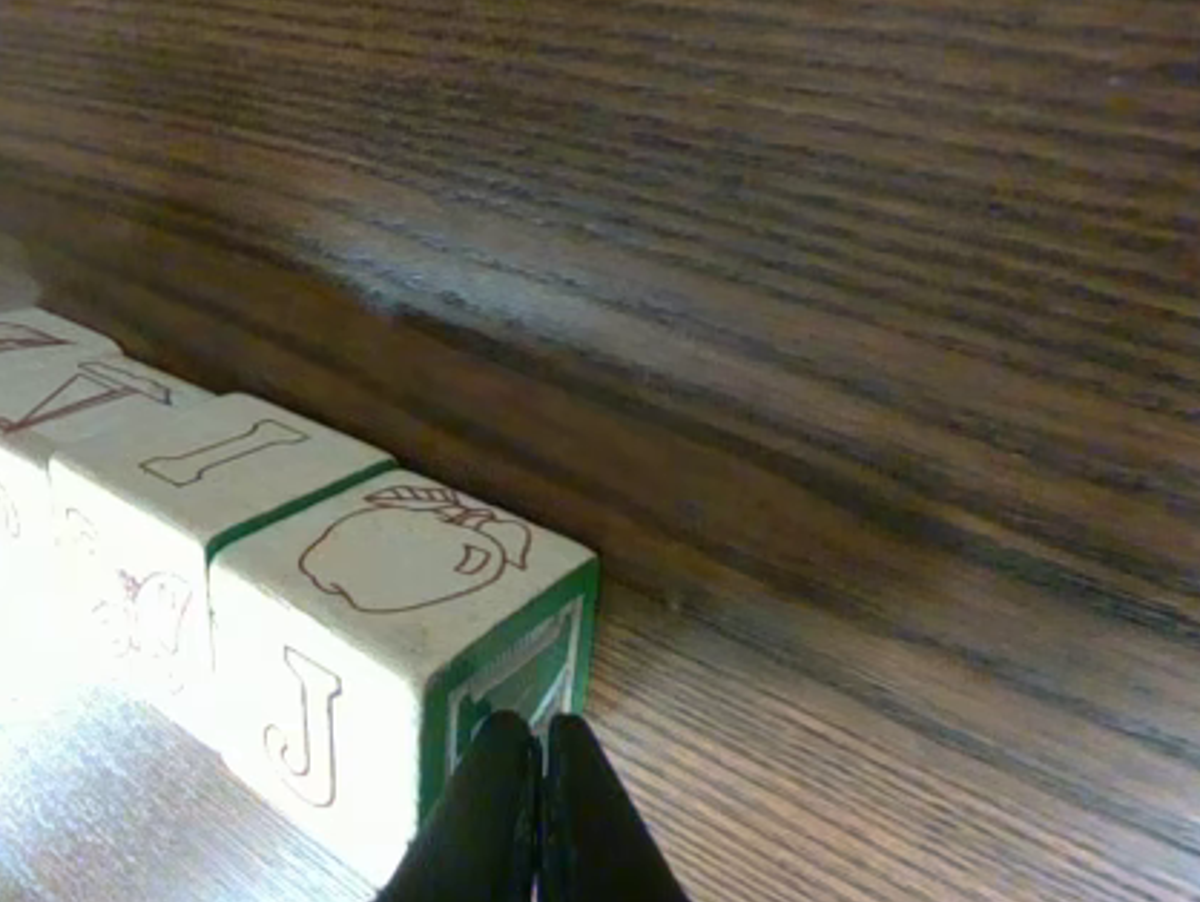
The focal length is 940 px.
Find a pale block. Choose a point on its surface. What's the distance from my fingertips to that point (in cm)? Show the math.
Where the fingertips would meet: at (526, 758), depth: about 9.5 cm
Pale block: at (400, 601), depth: about 9.1 cm
Forward = object depth - fingertip depth = 9.1 - 9.5 = -0.4 cm
Right of the fingertips: about -1.2 cm
Down from the fingertips: about -1.7 cm
Straight-line distance = sqrt(forward^2 + right^2 + down^2) = sqrt((-0.4)^2 + (-1.2)^2 + (-1.7)^2) = 2.1 cm
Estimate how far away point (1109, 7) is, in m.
0.066
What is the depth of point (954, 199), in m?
0.075
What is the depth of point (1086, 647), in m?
0.079
